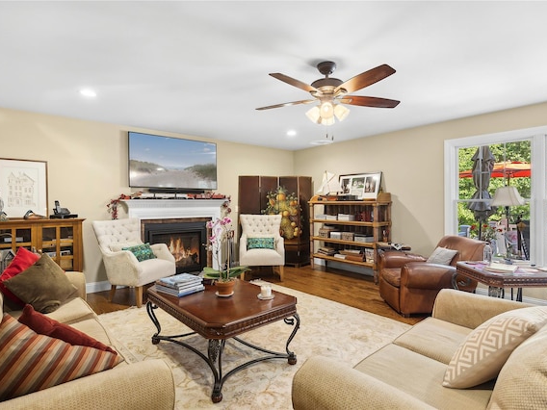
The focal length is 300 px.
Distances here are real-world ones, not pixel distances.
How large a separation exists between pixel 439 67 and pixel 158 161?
13.1 ft

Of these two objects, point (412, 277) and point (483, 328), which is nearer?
point (483, 328)

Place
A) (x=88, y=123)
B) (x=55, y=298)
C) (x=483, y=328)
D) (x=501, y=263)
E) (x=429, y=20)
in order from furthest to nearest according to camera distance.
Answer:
(x=88, y=123) → (x=501, y=263) → (x=55, y=298) → (x=429, y=20) → (x=483, y=328)

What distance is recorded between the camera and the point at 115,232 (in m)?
4.18

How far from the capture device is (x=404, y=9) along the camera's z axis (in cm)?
181

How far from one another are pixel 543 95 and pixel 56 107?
18.1ft

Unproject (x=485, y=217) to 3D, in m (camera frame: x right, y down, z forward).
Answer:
(2.90, 0.16, 4.06)

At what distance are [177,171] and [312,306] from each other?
305 centimetres

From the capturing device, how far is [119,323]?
315 centimetres

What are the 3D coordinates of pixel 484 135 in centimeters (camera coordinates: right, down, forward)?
(278, -92, 391)

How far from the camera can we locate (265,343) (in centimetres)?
266

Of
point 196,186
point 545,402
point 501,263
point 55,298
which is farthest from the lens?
point 196,186

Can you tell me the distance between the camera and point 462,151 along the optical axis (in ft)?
13.9

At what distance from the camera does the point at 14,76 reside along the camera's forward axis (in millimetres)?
2803

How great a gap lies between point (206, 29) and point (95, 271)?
12.3 ft

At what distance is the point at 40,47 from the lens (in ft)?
7.53

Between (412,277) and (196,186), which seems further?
(196,186)

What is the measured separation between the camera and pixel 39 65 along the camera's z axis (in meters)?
2.59

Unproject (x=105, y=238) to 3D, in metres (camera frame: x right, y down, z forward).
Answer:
(-2.18, 0.43, 3.99)

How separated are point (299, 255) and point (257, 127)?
8.75 feet

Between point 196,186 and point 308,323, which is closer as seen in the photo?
point 308,323

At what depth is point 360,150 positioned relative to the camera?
213 inches

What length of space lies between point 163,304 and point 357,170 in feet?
13.6
